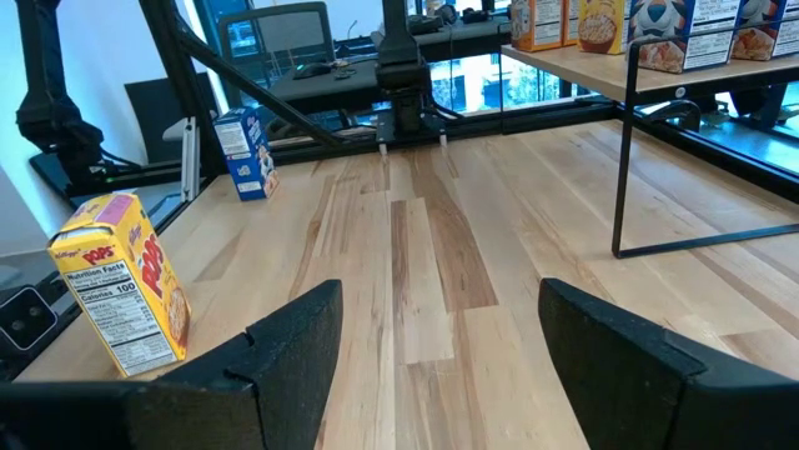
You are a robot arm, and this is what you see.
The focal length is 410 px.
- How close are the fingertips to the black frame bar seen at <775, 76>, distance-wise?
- 13.7 in.
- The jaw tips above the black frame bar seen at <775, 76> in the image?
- No.
